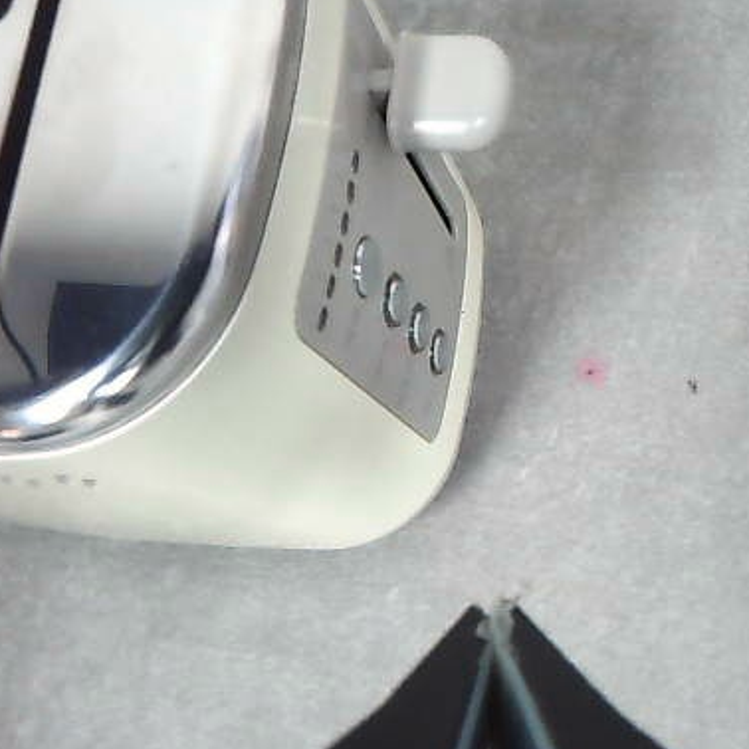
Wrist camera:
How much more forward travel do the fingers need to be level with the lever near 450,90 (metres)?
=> That'd be 0.113 m.
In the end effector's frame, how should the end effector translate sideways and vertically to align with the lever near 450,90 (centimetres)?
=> Move 1.3 cm left and 7.5 cm up.
